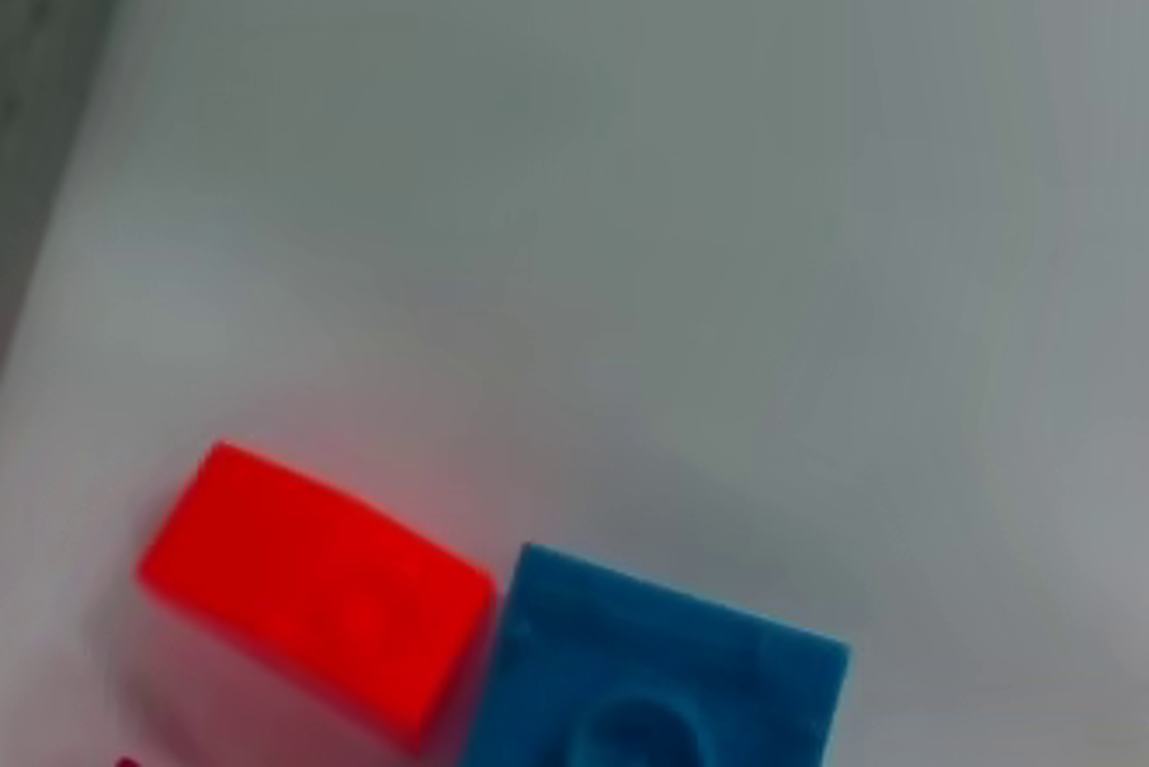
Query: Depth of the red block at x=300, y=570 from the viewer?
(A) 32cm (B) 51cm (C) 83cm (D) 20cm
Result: D
